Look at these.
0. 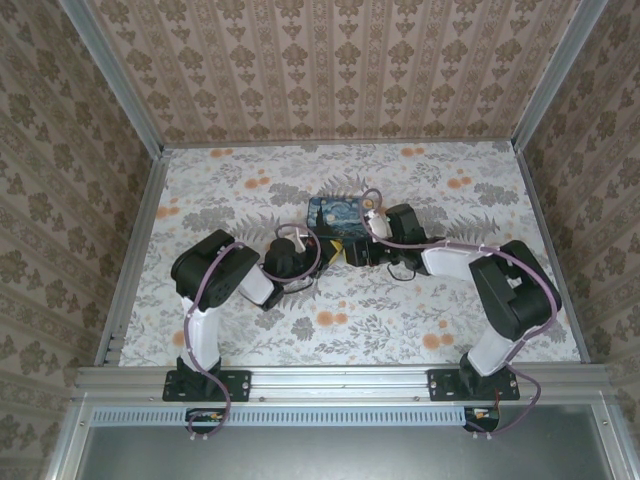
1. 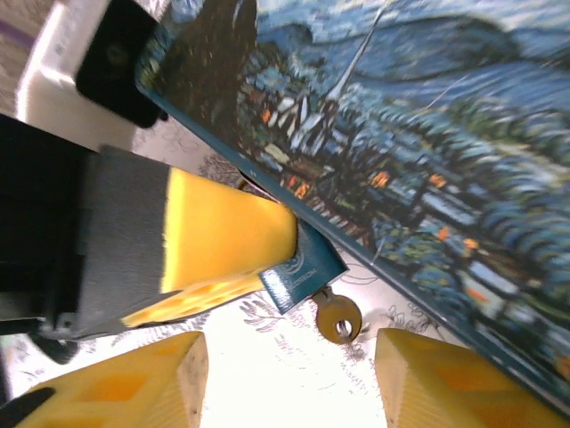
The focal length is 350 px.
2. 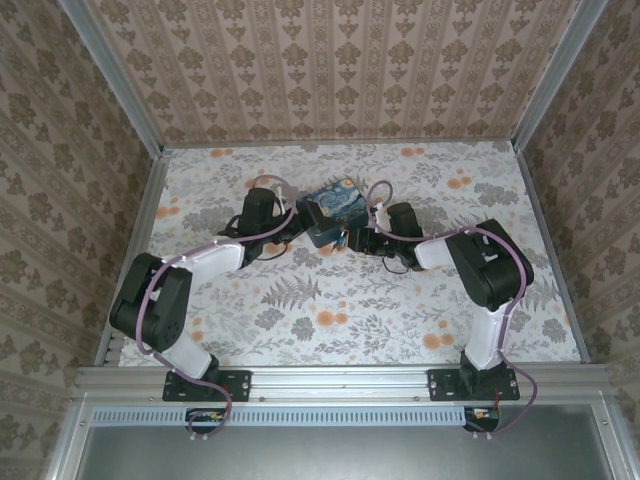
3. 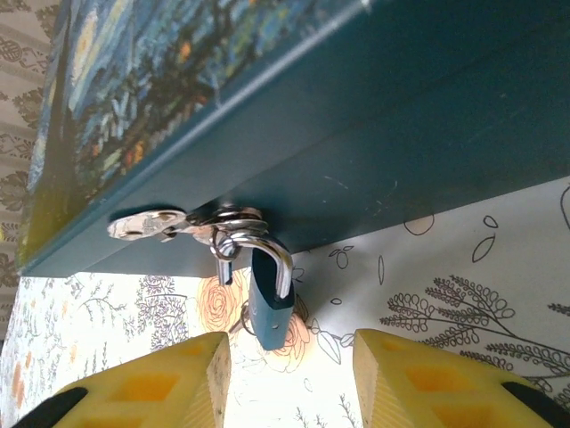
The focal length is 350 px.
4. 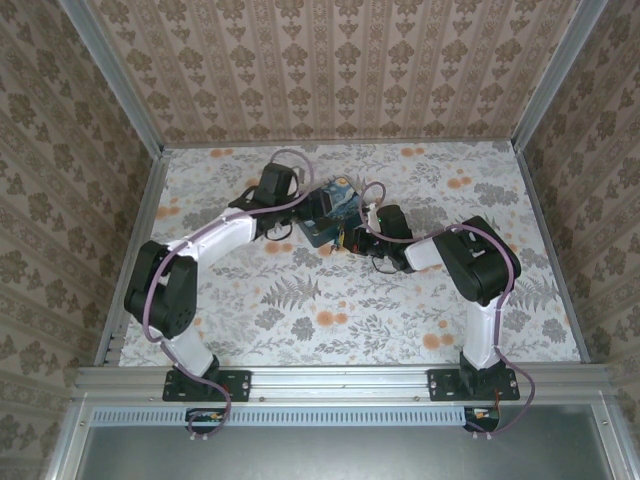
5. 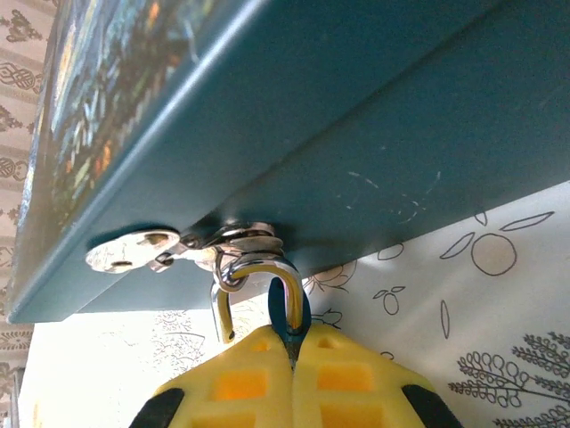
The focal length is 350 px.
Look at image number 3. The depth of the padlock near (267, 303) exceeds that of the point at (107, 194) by 34 mm.
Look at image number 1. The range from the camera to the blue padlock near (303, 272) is 103 mm.
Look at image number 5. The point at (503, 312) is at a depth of 73 mm.
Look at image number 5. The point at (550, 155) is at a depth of 61 mm.
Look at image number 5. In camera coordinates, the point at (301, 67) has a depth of 38 mm.
